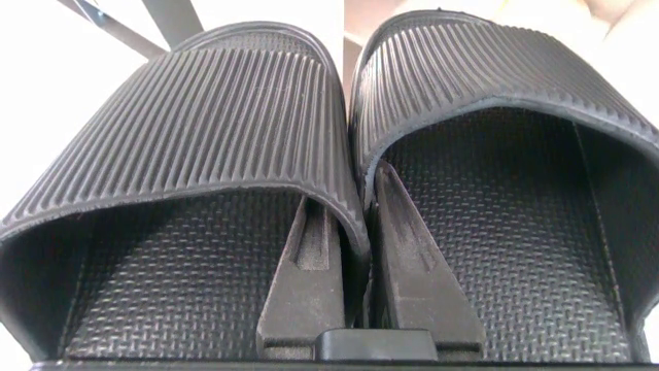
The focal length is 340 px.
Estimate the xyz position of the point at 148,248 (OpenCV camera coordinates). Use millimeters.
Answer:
(-59, 21, 111)

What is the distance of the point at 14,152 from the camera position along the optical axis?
0.905 meters

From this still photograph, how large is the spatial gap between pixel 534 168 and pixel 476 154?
0.86 inches

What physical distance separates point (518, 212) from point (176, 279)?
11.9 centimetres

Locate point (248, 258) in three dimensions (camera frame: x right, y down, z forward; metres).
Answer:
(-0.026, 0.024, 0.110)

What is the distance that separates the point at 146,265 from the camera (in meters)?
0.107

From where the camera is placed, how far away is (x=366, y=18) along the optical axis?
0.548 m

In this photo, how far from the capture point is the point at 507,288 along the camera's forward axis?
10.2 cm

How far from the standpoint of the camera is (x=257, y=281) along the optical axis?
0.340ft

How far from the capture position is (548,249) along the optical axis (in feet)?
0.360

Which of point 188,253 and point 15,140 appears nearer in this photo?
point 188,253

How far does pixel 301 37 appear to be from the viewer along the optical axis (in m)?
0.137

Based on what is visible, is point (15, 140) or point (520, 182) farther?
point (15, 140)

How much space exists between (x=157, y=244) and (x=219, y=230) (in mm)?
21

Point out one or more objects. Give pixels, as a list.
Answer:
- black slippers (247, 134)

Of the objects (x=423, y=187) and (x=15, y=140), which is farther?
(x=15, y=140)

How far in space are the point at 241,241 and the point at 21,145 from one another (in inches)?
45.25

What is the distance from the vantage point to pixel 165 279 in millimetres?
105
